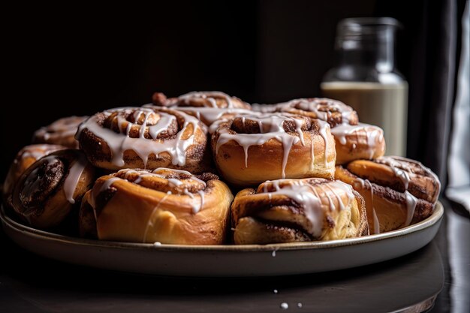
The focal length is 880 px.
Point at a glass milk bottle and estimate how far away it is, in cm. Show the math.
Position in the image: (370, 77)
Edge pixels: (352, 19), (394, 154)
Size in pixels = √((394 - 352)² + (154 - 19)²) = 141 px
Actual size ≈ 12.8 cm
Distance = focal length · actual size / size in pixels = 880 · 12.8 / 141 = 79.9 cm
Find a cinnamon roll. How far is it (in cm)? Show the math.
Position in the image: (158, 207)
Edge pixels: (82, 207), (229, 209)
Size in pixels = √((229 - 82)² + (209 - 207)²) = 147 px
Actual size ≈ 8.9 cm
Distance = focal length · actual size / size in pixels = 880 · 8.9 / 147 = 53.3 cm
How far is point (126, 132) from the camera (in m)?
0.58
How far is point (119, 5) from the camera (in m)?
0.97
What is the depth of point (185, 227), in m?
0.53
